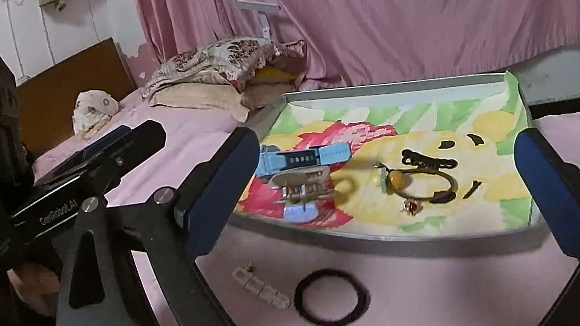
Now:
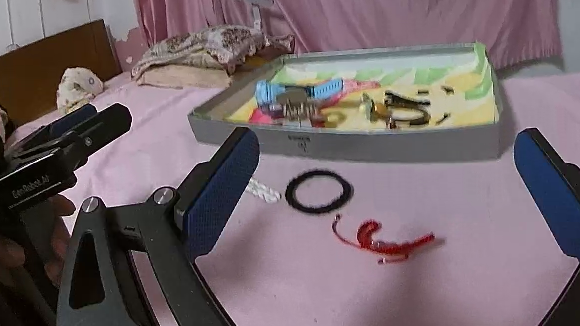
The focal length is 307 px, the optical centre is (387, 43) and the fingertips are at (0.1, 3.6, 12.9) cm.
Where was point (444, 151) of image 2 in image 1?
[473, 252]
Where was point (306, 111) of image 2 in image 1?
[310, 191]
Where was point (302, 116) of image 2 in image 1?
[305, 198]
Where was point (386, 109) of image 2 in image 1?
[404, 177]
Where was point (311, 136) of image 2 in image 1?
[317, 235]
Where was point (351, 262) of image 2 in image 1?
out of view
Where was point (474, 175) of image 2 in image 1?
[506, 278]
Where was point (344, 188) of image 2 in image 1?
[359, 297]
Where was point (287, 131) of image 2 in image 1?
[288, 227]
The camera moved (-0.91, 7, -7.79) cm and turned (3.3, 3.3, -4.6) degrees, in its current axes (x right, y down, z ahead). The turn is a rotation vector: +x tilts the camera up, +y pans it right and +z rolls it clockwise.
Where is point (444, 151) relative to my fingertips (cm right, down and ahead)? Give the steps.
Match in image 1: (473, 252)
Lens distortion: too large to triangulate
Estimated depth ≈ 24.4 cm
Right of the camera ≈ 4.8 cm
Down from the camera ≈ 9.1 cm
Offset = (right, down, depth) - fingertips = (4.8, 9.1, 24.4) - (0.1, 3.6, 12.9) = (4.7, 5.5, 11.5) cm
Between the fingers? no
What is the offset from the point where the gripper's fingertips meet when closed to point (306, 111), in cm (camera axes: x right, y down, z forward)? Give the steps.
Match in image 1: (310, 191)
Lens distortion: too large to triangulate
Estimated depth ≈ 31.1 cm
Right of the camera ≈ -8.5 cm
Down from the camera ≈ 7.1 cm
Offset = (right, down, depth) - fingertips = (-8.5, 7.1, 31.1) - (0.1, 3.6, 12.9) = (-8.6, 3.5, 18.2) cm
Between the fingers? no
